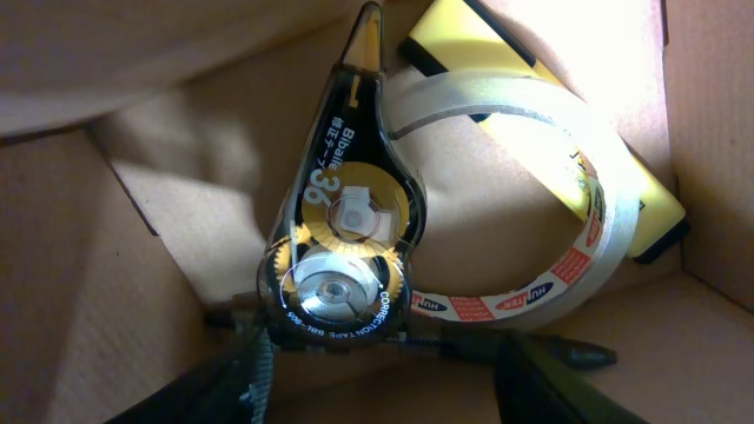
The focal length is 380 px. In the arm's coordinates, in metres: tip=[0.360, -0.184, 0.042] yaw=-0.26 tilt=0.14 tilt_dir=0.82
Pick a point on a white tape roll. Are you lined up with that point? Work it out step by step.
White tape roll: pixel (467, 92)
Going straight down, the gripper lands at: (374, 317)
Offset right in the picture ≈ 0.025 m
Offset up in the picture ≈ 0.061 m
Picture right, in the arm's axes = (cos(yaw), sin(yaw)) = (cos(-0.26), sin(-0.26)) = (0.966, -0.257)
Picture up, in the arm's axes = (-sin(yaw), cos(yaw)) = (0.257, 0.966)
Move = offset right * picture right + offset up * picture up = 0.025 * (0.966, -0.257) + 0.061 * (0.257, 0.966) = (0.040, 0.053) m
New position = tip + move = (0.360, -0.184) + (0.040, 0.053) = (0.400, -0.131) m
Length of the move = sqrt(0.040^2 + 0.053^2) = 0.066 m
Lined up (within 0.02 m)? 0.066 >= 0.02, so no
